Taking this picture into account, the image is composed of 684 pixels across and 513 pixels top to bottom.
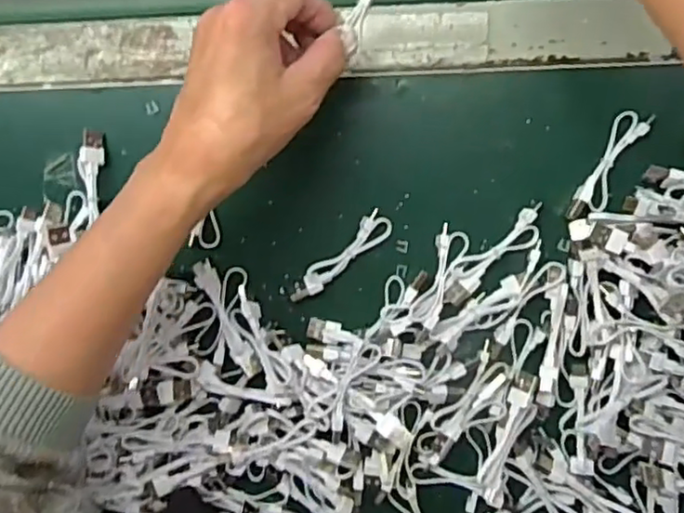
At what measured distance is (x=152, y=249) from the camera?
1.006 feet

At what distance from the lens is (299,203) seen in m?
0.414

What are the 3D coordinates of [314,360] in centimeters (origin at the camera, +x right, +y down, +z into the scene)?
(-1.8, 6.7, 40.8)

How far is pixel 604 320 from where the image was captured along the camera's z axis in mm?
394

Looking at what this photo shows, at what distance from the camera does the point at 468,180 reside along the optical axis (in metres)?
0.407

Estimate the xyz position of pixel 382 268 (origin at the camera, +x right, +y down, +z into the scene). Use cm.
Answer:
(2.6, 0.8, 41.6)

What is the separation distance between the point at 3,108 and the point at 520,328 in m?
0.365

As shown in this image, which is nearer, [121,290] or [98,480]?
[121,290]

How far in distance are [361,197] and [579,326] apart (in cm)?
16.1

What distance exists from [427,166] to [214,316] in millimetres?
169

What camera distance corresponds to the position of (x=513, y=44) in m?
0.399

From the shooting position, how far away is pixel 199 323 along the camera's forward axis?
0.416 m

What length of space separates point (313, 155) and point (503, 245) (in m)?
0.133

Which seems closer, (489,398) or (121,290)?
(121,290)

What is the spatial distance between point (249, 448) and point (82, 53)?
11.07 inches

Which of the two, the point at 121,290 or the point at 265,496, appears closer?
the point at 121,290

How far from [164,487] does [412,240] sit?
8.80 inches

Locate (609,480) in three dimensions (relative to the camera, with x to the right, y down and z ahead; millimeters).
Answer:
(175, 147, 417)

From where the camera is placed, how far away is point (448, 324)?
40.5 centimetres

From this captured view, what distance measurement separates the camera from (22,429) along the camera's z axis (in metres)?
0.301

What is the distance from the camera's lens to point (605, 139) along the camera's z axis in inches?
15.62
